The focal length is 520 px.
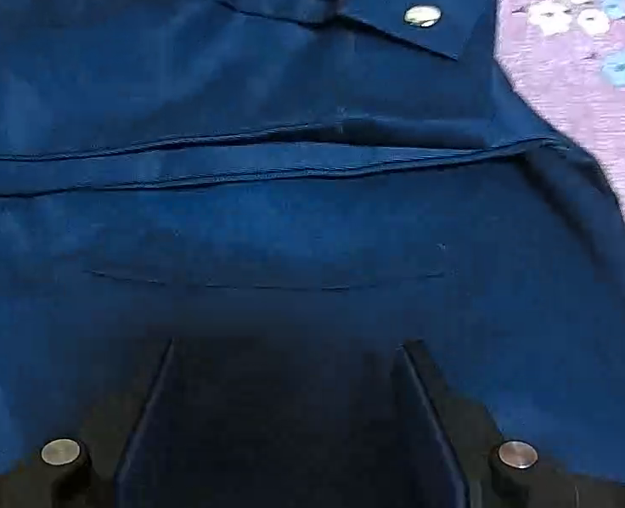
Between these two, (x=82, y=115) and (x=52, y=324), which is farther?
(x=82, y=115)

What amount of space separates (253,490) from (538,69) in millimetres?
206

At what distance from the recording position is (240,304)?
0.529 ft

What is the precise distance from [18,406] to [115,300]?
0.050 meters

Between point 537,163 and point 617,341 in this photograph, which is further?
point 537,163

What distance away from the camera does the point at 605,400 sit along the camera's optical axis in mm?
126

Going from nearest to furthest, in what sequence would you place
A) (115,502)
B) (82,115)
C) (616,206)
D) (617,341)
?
(115,502), (617,341), (616,206), (82,115)

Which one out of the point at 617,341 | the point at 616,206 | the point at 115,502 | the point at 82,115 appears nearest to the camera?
the point at 115,502

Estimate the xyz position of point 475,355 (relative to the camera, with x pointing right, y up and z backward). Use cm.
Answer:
(4.7, -2.9, -14.2)

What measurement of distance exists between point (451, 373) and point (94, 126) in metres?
0.167

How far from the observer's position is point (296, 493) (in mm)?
130

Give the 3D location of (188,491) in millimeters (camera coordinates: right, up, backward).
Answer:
(-34, -67, -132)

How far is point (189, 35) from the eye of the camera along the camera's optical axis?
0.681 ft

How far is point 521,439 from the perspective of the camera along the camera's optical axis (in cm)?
12.6

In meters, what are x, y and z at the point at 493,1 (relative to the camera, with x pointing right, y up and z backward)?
(0.082, 0.111, -0.203)

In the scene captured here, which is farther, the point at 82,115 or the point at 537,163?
the point at 82,115

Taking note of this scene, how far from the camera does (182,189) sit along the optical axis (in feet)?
0.630

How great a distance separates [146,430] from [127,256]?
0.101 metres

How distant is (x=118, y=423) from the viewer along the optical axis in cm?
8.6

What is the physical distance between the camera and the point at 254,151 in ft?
0.617

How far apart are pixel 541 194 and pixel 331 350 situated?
0.086 metres

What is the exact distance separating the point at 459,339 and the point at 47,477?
11.4 centimetres

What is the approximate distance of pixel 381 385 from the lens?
144mm
